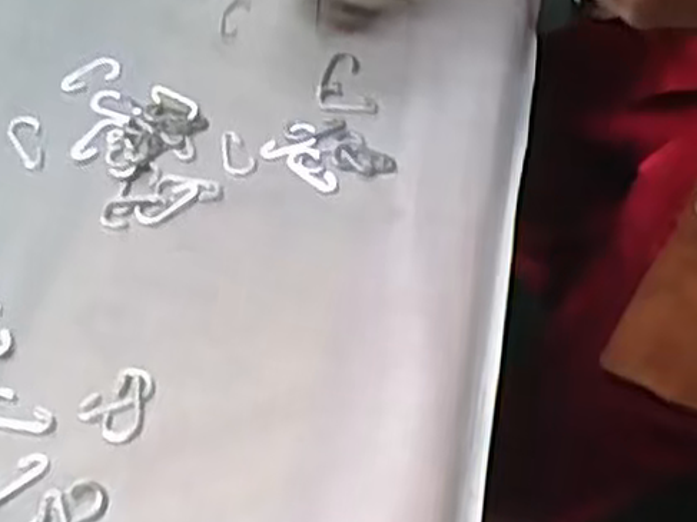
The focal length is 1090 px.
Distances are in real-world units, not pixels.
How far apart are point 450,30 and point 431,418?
0.278 m

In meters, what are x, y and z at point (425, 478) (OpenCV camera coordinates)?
(0.036, 0.100, 0.506)

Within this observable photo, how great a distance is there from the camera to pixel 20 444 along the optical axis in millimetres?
509

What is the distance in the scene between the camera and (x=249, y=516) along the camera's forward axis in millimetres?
493

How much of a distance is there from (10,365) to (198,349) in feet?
0.295

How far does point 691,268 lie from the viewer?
681 millimetres

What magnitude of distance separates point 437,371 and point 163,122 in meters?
0.220

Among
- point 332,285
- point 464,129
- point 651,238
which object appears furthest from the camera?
point 651,238

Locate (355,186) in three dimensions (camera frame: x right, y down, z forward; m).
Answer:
(0.004, -0.042, 0.608)

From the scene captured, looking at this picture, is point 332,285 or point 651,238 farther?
point 651,238

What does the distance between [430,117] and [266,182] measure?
0.106 meters

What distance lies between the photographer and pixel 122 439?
1.686ft

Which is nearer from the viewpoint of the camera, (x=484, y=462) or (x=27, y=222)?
(x=484, y=462)

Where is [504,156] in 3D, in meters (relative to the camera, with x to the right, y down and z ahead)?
(0.092, -0.061, 0.633)

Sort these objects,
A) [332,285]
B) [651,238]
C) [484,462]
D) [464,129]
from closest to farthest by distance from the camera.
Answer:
[484,462], [332,285], [464,129], [651,238]

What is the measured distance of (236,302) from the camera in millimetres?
559

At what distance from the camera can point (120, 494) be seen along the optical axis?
19.59 inches

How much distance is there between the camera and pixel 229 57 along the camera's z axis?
26.29 inches

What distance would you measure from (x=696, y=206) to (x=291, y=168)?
273mm

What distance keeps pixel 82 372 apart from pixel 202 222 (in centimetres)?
10.6

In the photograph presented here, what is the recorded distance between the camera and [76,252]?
582 mm

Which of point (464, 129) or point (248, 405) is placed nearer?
point (248, 405)

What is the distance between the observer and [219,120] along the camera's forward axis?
0.639m
